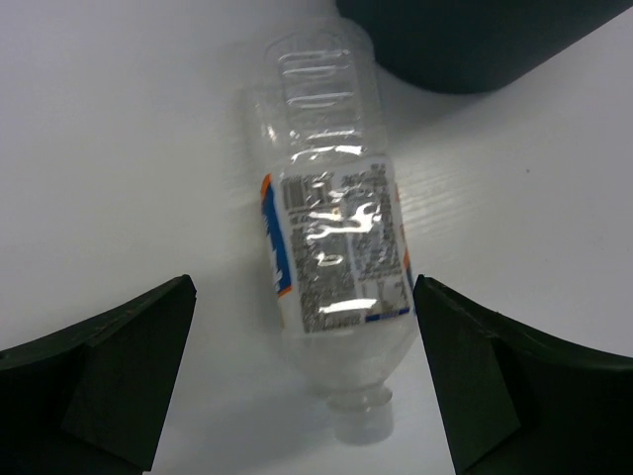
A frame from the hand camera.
Question: Where along the depth axis is the bench at pixel (100, 148), counting from the camera? Tell me briefly.
Answer: Close to 214 millimetres.

Question: Tell me the distance from the viewpoint to the labelled bottle at pixel (331, 248). Tell me briefly.
Answer: Looks like 164 millimetres.

Question: ok so the table at pixel (120, 148) and pixel (55, 344), which one is further away from the camera in this shot
Tell me briefly.
Answer: The table at pixel (120, 148) is further away.

Question: Judging from the image, how far is the bench at pixel (100, 148) from pixel (592, 254)? Tell me briefly.
Answer: My estimate is 306 millimetres.

Question: What distance separates pixel (592, 254) from the camera? Tell me briefly.
Answer: Approximately 247 millimetres.

Question: What's the spatial distance between the table at pixel (120, 148) and the labelled bottle at pixel (331, 248)? Tell me briefly.
Answer: Roughly 139 millimetres in a straight line.

Question: Give me the range from the camera to pixel (401, 25). Tell me briefly.
Answer: Roughly 195 millimetres.

